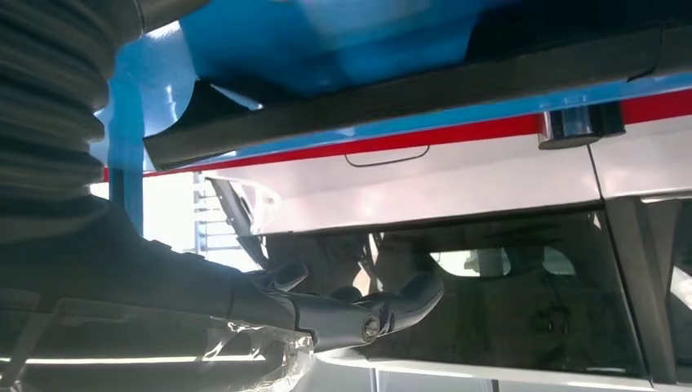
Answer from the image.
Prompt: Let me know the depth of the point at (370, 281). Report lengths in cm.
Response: 94.8

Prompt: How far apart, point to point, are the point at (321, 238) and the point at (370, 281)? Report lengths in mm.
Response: 175

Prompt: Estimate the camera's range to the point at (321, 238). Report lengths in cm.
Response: 96.2

